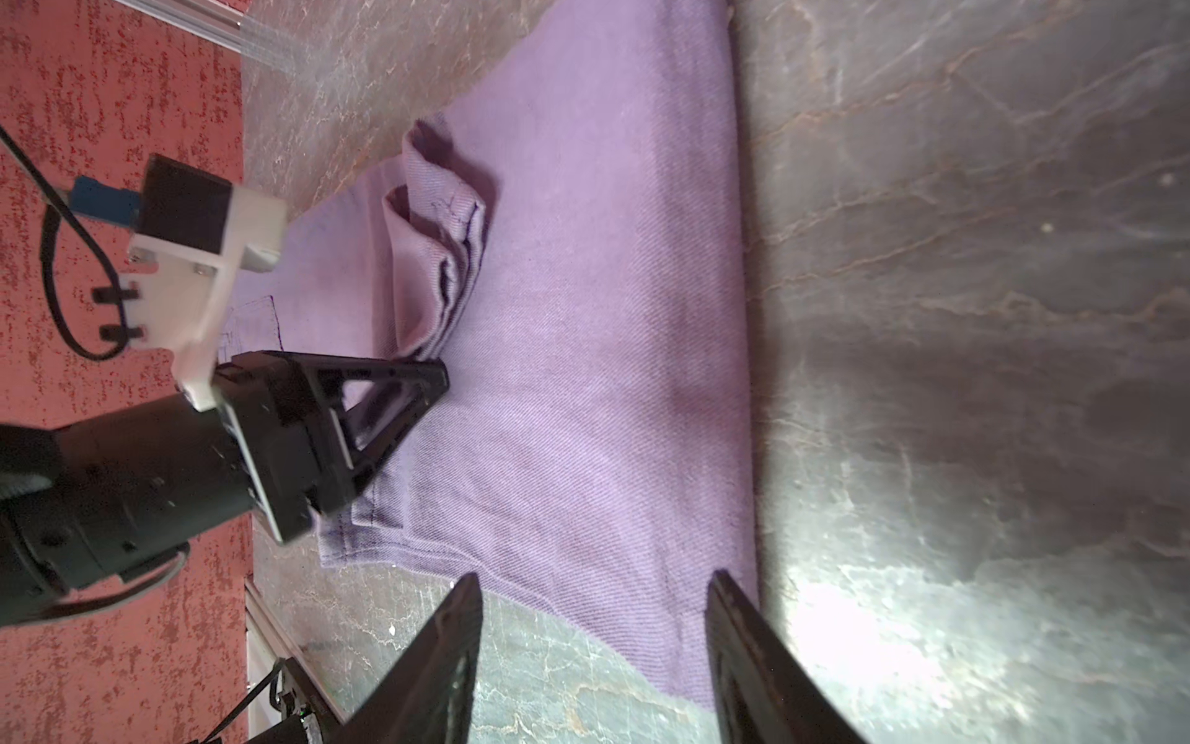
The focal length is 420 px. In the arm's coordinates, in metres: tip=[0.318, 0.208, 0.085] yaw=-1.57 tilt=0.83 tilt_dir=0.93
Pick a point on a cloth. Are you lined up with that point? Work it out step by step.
Cloth: at (568, 482)
Spot straight below the gripper: (708, 526)
Error right in the picture ≈ -0.056 m
Error up in the picture ≈ 0.006 m
Picture right, in the arm's axes = (cos(yaw), sin(yaw)) = (cos(-1.57), sin(-1.57)) = (0.001, -1.000)
Picture up, in the arm's axes = (-sin(yaw), cos(yaw)) = (1.000, 0.001)
Move = error right × picture right + error up × picture up = -0.056 × (0.001, -1.000) + 0.006 × (1.000, 0.001) = (0.006, 0.056) m
New position = tip + move = (0.318, 0.208) + (0.006, 0.056) = (0.324, 0.264) m
Distance to move = √(0.006² + 0.056²) = 0.056 m
Lined up (within 0.02 m)? 0.056 ≥ 0.02, so no
